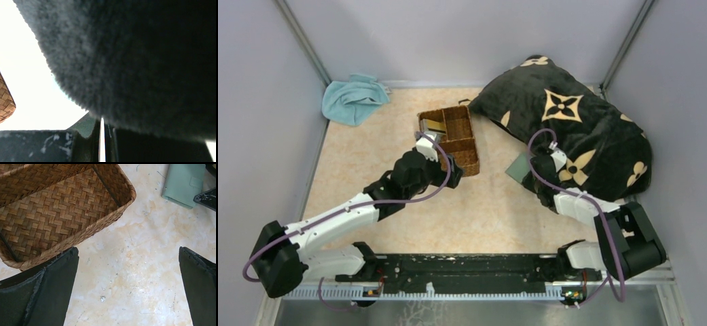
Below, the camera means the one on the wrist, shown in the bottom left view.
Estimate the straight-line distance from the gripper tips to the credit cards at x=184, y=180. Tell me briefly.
The credit cards at x=184, y=180 is located 11.6 inches from the end effector's fingertips.
